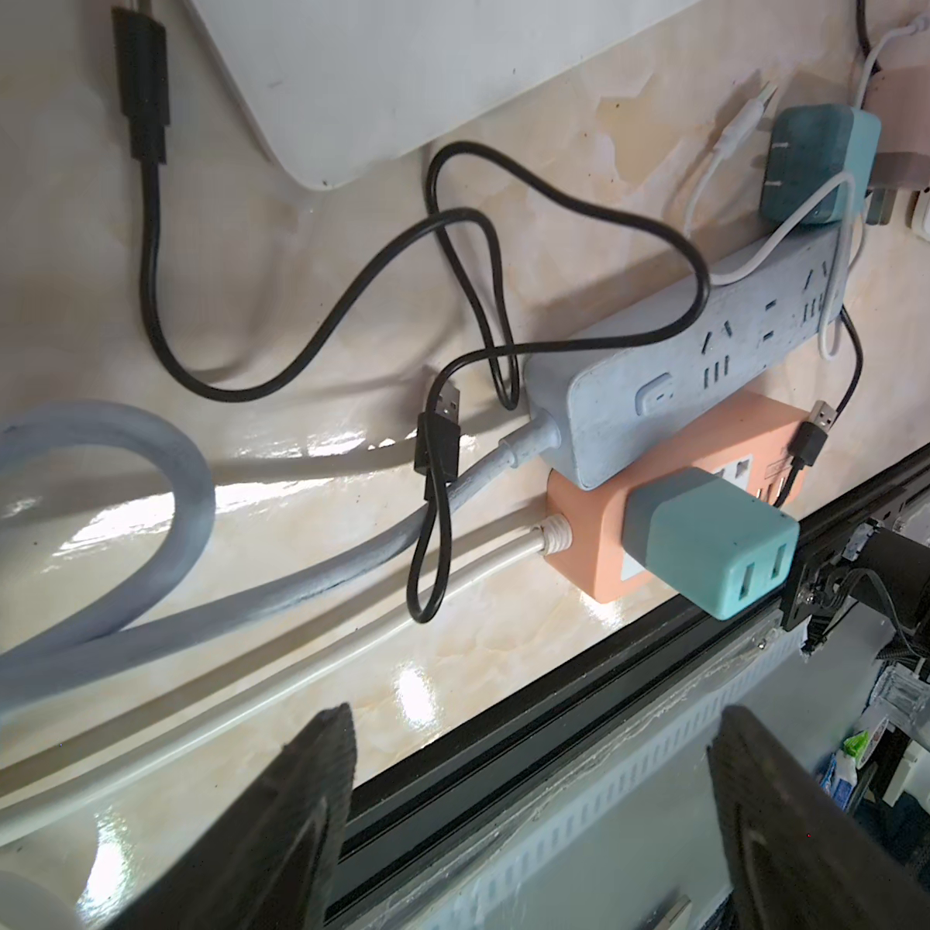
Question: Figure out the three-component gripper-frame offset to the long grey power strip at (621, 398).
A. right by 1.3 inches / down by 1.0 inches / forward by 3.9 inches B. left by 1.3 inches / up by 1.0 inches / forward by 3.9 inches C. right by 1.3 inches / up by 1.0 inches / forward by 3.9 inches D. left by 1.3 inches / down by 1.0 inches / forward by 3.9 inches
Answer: C.

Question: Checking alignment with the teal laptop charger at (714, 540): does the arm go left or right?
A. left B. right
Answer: B.

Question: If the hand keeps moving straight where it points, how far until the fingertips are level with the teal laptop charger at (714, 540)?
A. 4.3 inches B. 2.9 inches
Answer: B.

